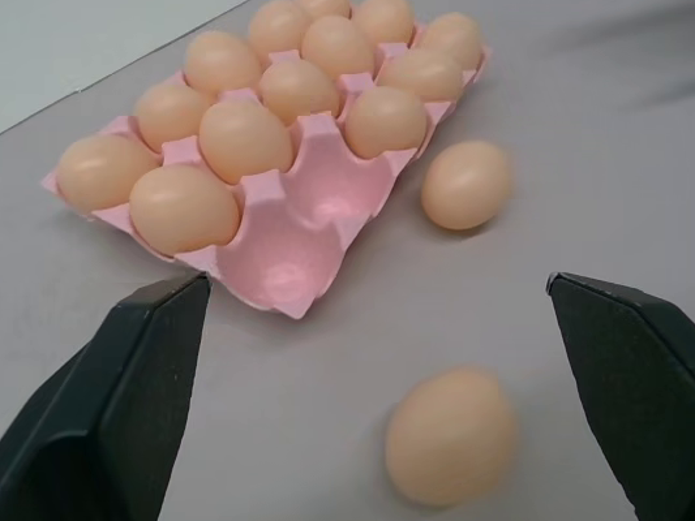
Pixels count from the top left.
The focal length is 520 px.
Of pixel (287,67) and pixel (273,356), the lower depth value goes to pixel (273,356).
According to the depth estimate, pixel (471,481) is 14.7 cm from the camera.
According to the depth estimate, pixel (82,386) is 6.1 cm from the camera.
